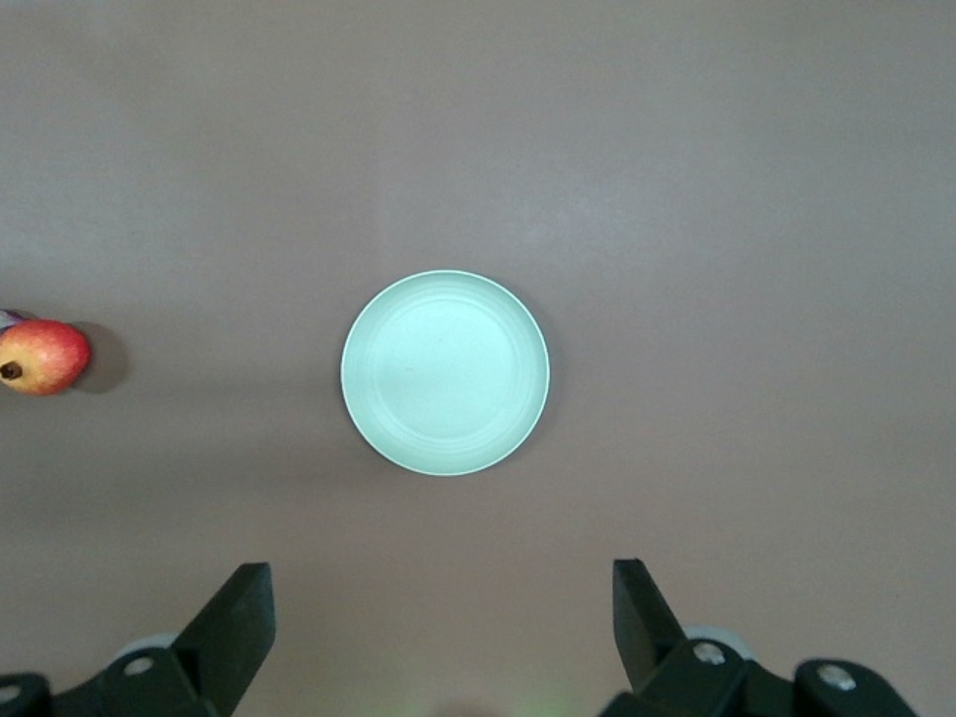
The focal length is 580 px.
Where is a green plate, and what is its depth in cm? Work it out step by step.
Position in the image: (445, 372)
Opposite edges: (339, 373), (550, 373)
Size in pixels = 550 - 339 = 211 px
True size ≈ 22.9 cm
Depth = focal length * true size / size in pixels = 580 * 22.9 / 211 = 62.9 cm
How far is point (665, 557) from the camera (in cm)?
68.8
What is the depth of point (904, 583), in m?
0.701
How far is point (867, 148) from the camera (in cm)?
62.8
